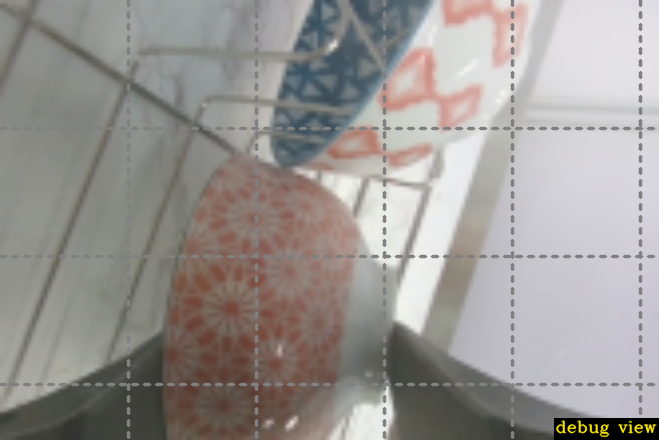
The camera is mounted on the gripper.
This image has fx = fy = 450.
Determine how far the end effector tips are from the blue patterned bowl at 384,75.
8.3 centimetres

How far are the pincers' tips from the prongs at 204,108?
11.0 centimetres

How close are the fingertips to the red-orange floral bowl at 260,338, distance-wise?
4.4 centimetres

